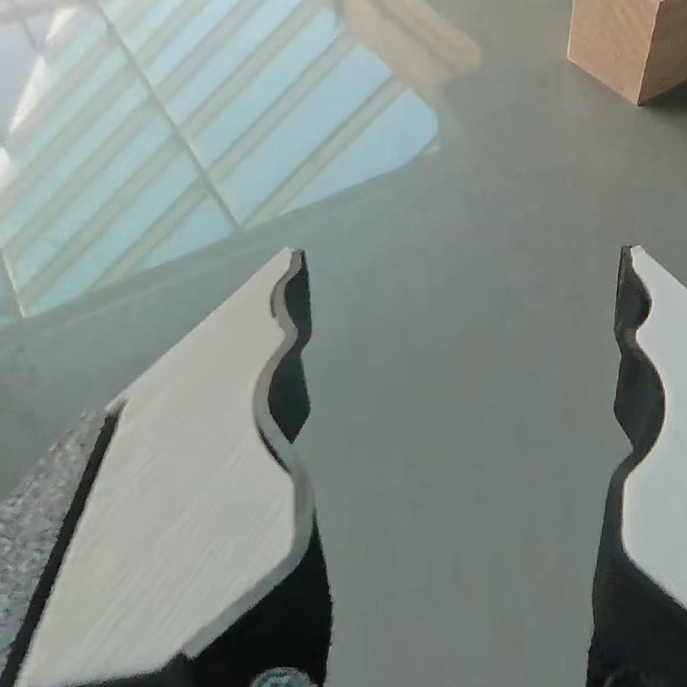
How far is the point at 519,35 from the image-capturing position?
0.345 metres

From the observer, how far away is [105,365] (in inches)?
10.02

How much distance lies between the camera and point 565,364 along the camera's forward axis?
22.4 cm

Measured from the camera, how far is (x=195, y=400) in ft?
0.324

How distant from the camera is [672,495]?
0.074 m

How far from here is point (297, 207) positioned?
0.289 m

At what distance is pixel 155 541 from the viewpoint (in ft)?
0.260

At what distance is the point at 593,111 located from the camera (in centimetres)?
30.1
